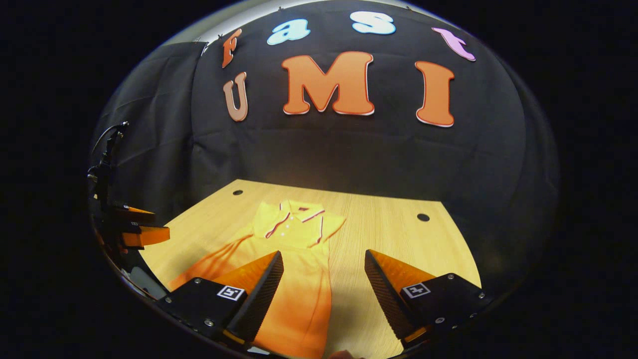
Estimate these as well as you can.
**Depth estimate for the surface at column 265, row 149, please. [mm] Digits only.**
747

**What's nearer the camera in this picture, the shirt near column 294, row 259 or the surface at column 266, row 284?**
surface at column 266, row 284

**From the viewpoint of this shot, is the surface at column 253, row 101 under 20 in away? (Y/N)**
N

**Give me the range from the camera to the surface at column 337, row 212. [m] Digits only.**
0.540

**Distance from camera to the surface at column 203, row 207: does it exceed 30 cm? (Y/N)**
Y

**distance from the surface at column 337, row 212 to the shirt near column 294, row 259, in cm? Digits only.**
26.3

